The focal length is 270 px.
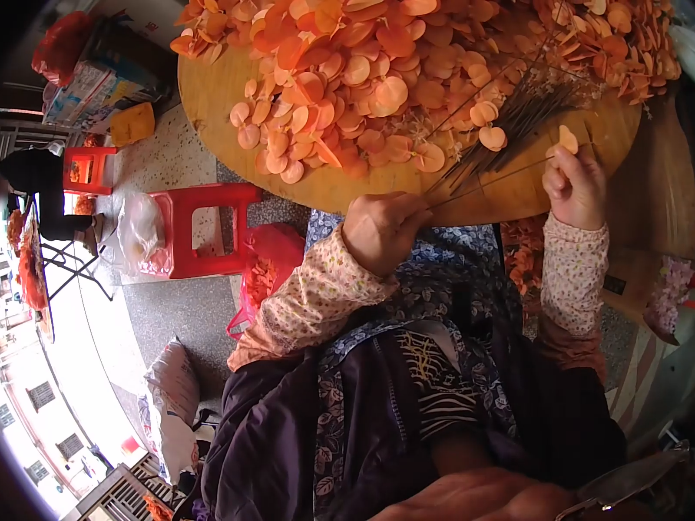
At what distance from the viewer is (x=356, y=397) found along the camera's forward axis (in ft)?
0.589

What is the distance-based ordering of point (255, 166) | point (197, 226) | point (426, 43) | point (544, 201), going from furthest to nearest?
point (197, 226) > point (255, 166) > point (544, 201) > point (426, 43)

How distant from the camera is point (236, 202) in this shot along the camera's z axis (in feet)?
3.015

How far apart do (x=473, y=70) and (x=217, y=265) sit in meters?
0.956

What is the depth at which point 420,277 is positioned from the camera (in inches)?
15.15

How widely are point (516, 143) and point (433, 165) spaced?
11.2 centimetres

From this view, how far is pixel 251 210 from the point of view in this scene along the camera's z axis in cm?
113.8

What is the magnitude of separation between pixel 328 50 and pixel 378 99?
0.287 feet

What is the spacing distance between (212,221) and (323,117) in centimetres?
111.7

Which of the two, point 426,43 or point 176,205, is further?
point 176,205

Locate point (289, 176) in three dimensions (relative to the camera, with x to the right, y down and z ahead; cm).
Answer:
(-7.3, -10.4, 31.7)

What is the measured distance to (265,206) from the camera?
111.9 centimetres

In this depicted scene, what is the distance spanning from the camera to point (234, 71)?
0.314 meters

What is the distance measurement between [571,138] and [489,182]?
122 mm

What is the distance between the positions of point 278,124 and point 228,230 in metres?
0.980

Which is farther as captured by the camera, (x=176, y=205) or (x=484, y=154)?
(x=176, y=205)

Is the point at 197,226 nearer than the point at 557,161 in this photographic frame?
No

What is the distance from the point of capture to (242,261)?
3.278ft

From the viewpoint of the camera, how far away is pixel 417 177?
288 millimetres

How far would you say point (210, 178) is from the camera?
3.786 ft

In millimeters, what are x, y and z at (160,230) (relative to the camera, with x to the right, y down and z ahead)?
(-568, -85, 656)

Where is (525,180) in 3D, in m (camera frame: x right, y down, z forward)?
(0.213, -0.097, 0.258)

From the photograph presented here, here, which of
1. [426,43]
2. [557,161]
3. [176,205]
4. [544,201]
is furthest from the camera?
[176,205]
